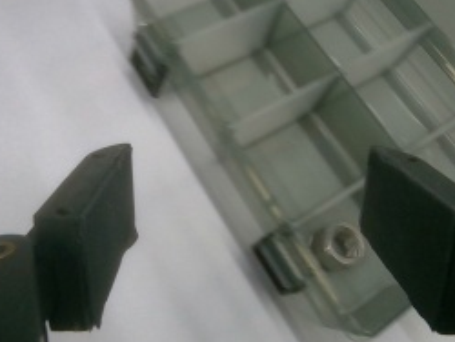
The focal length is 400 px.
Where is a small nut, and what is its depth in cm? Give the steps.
Location: (337, 241)
Endpoints: (331, 225), (346, 266)
Span in pixels = √((346 − 331)² + (266 − 225)²) = 44 px
Physical span ≈ 1.9 cm
Distance from the camera = focal length × physical span ÷ span in pixels = 400 × 1.9 ÷ 44 = 17.3 cm
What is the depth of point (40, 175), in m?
0.193
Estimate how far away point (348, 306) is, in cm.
18.6
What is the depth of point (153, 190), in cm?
19.7
